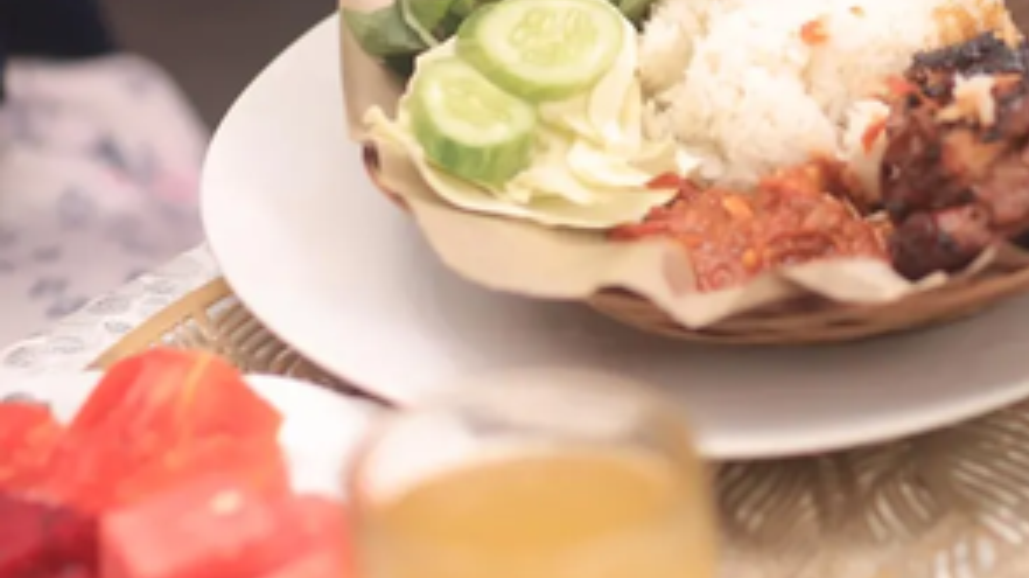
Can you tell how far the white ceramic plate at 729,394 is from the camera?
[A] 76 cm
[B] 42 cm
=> [A] 76 cm
